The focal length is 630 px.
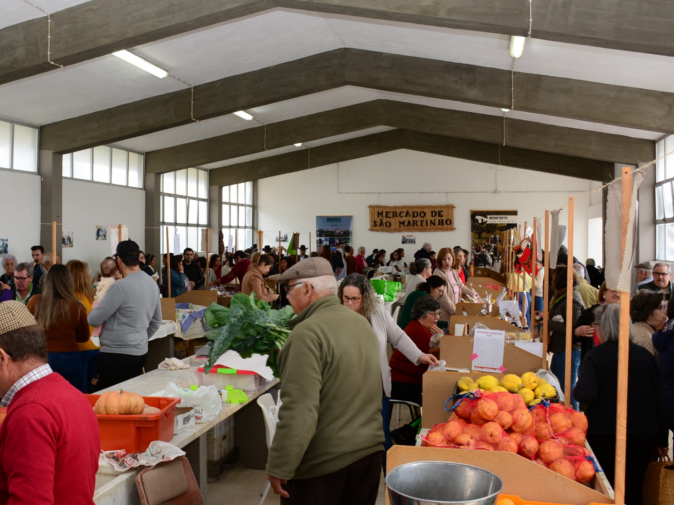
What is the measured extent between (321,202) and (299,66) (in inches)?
367

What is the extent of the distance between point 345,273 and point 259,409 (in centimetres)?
904

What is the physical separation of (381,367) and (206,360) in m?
1.17

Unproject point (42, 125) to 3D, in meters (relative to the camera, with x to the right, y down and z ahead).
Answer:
(-4.75, -2.05, 9.92)

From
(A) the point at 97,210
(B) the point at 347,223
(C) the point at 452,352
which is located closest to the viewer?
(C) the point at 452,352

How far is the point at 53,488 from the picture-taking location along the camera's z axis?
165 cm

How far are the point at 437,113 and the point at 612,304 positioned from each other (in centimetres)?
884

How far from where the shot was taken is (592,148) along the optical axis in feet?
36.7

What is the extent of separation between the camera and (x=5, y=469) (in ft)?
5.29

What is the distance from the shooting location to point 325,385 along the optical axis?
84.7 inches

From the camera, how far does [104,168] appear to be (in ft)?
39.4

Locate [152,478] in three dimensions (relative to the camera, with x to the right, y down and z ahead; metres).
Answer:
(-0.73, 0.90, 2.47)

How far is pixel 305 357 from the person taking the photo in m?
2.09

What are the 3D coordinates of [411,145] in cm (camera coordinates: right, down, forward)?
(187, -270, 1590)

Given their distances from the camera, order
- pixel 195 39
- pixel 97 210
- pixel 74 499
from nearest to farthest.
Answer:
pixel 74 499, pixel 195 39, pixel 97 210

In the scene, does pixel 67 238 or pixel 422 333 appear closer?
pixel 422 333

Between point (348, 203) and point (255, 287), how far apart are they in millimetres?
11475

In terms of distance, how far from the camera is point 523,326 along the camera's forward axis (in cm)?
668

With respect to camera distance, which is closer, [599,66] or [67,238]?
[599,66]

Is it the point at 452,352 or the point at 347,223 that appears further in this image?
the point at 347,223

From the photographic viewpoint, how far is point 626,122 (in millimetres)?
8364

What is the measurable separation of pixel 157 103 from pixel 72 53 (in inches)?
135

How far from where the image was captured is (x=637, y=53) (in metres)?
7.16
